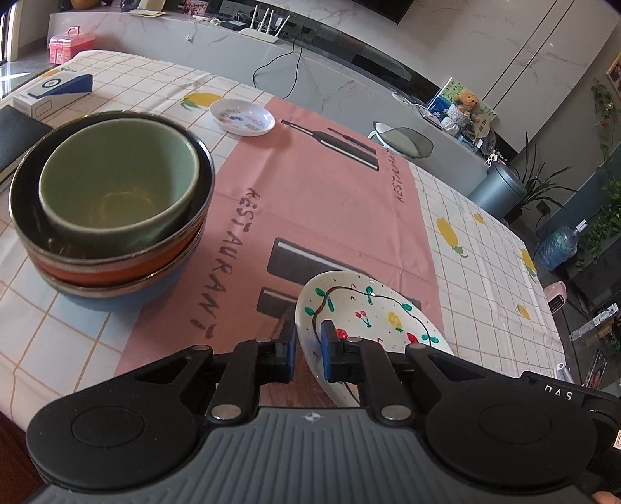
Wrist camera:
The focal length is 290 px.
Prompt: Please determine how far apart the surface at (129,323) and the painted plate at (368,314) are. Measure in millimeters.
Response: About 166 millimeters.

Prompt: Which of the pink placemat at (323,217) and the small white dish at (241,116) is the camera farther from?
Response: The small white dish.

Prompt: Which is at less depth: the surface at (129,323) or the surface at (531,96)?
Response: The surface at (129,323).

